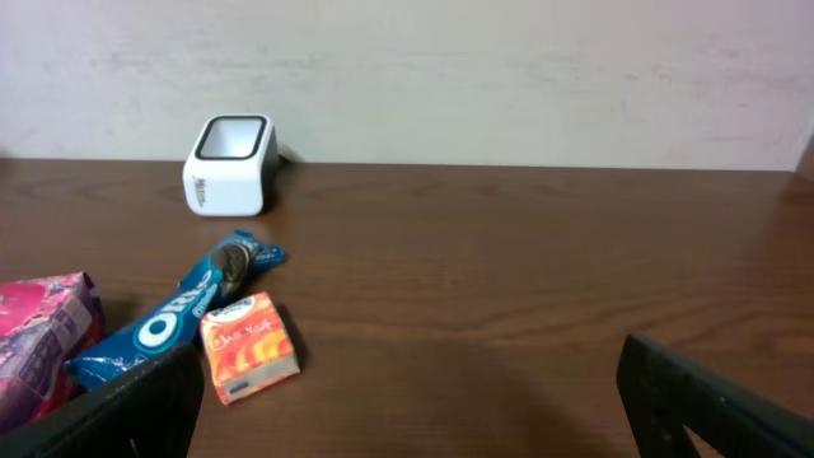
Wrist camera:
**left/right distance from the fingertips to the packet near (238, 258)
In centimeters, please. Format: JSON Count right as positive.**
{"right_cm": -14.4}

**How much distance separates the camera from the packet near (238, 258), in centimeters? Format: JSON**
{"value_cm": 35.5}

